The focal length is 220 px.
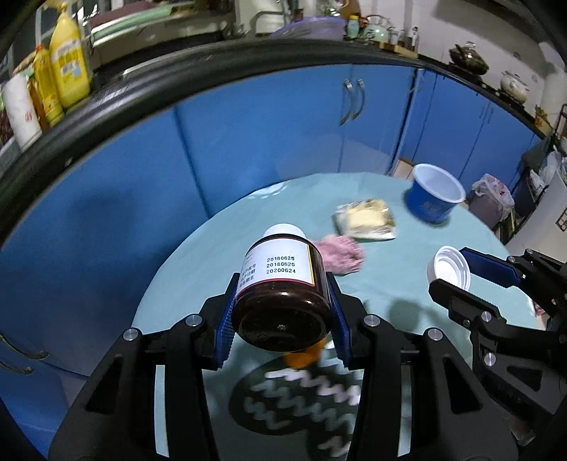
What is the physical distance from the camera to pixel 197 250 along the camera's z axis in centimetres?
24.8

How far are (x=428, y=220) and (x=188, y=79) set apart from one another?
1.103 ft

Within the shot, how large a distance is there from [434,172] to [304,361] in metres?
0.31

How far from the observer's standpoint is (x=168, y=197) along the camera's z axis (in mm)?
220

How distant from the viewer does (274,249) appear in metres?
0.10

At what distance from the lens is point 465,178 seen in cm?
109.2

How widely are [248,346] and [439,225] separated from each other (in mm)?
292

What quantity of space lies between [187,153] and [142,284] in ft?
0.59

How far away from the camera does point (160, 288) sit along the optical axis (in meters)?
0.21

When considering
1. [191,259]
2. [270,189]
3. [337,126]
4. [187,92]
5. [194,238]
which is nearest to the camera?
[187,92]

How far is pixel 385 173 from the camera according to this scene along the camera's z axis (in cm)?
115.5

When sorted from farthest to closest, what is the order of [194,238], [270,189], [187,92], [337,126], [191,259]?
[337,126]
[270,189]
[194,238]
[191,259]
[187,92]

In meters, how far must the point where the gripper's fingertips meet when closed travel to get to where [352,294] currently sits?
0.11

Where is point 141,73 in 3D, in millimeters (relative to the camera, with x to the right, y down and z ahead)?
(-134, -147, 136)

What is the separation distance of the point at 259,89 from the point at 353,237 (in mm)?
210

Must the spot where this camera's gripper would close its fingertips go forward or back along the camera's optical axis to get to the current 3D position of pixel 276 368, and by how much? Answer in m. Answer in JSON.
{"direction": "forward", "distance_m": 0.030}

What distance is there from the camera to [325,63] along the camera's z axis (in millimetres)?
285

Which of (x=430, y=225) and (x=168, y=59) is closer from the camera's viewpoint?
(x=168, y=59)

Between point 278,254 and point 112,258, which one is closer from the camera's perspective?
point 278,254

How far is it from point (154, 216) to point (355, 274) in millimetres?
229

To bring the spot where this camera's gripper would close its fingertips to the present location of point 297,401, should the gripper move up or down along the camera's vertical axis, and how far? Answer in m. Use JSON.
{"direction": "down", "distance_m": 0.109}

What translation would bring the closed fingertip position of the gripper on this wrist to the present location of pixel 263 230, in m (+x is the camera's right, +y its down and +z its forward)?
(-0.022, -0.032, 0.133)

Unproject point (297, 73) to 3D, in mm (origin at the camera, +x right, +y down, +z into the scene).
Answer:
(21, -223, 260)

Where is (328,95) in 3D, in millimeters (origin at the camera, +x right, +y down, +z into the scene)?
(84, -244, 343)

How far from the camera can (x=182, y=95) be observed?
6.56 inches

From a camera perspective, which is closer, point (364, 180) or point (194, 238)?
point (194, 238)

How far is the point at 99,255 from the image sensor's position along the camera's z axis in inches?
6.76
